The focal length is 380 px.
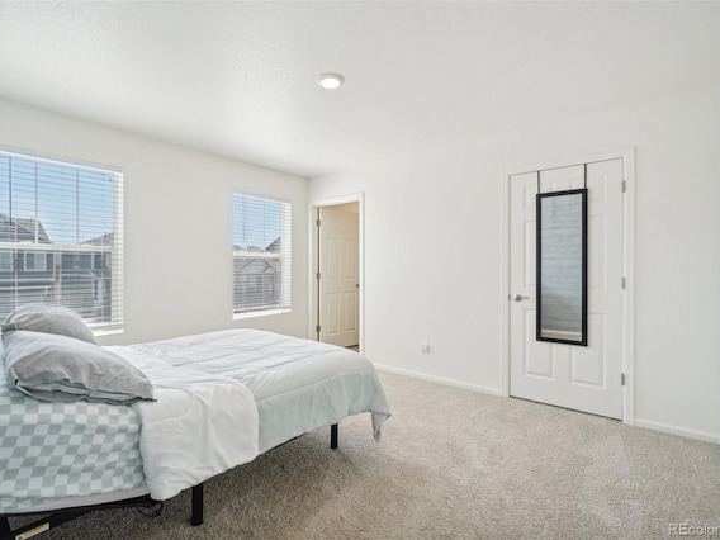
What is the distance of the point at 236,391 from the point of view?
1726 mm

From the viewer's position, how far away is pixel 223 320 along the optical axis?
13.5 ft

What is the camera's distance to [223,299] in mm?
4126

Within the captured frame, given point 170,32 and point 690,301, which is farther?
point 690,301

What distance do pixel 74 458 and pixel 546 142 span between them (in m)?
3.79

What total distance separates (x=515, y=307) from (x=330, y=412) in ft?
7.14

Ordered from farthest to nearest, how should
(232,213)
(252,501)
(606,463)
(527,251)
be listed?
(232,213)
(527,251)
(606,463)
(252,501)

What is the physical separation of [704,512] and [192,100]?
3.89 m

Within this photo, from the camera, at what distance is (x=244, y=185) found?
436 centimetres

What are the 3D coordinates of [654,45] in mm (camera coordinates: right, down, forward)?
(1644, -1259, 2174)

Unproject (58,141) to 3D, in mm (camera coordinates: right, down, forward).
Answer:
(-2429, -1035, 2921)

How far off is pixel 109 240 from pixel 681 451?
182 inches

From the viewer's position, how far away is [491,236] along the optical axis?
365 cm

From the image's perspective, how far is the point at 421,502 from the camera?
191cm

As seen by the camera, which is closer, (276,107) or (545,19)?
(545,19)

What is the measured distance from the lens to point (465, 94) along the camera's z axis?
108 inches

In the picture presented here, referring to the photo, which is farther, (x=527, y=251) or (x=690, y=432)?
(x=527, y=251)

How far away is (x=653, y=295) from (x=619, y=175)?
0.95 metres

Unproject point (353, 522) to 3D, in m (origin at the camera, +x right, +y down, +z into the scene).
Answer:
(-0.04, 1.18, 1.75)

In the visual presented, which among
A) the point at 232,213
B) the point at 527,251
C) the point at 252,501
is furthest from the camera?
the point at 232,213

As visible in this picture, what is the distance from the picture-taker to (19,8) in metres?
1.74

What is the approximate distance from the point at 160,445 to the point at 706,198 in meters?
3.59

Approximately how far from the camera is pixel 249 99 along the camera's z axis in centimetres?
274
